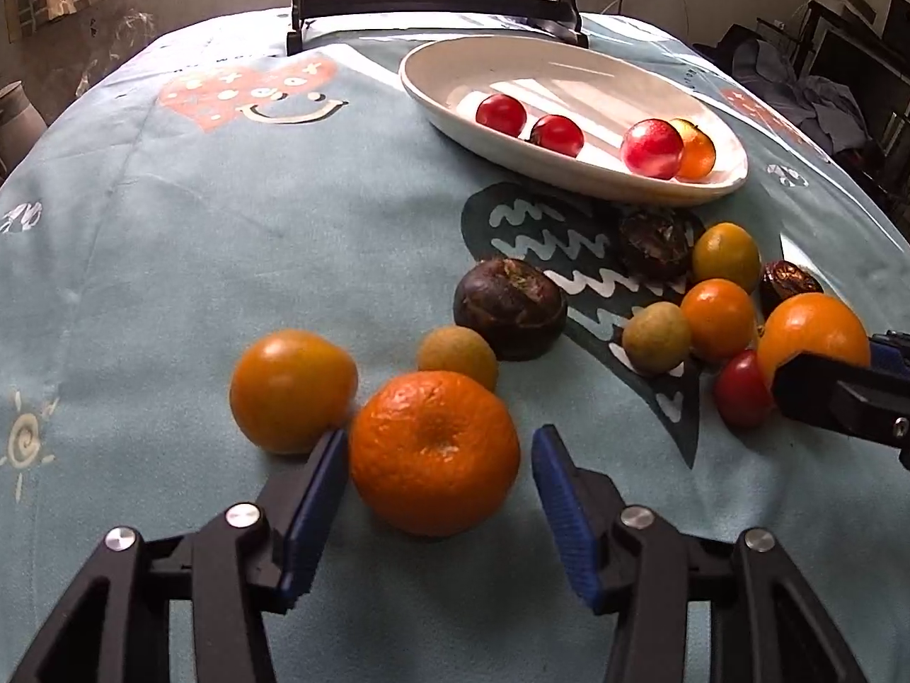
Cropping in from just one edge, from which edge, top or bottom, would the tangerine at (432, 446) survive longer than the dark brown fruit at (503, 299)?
Top.
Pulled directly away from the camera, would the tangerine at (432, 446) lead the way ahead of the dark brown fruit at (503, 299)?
No.
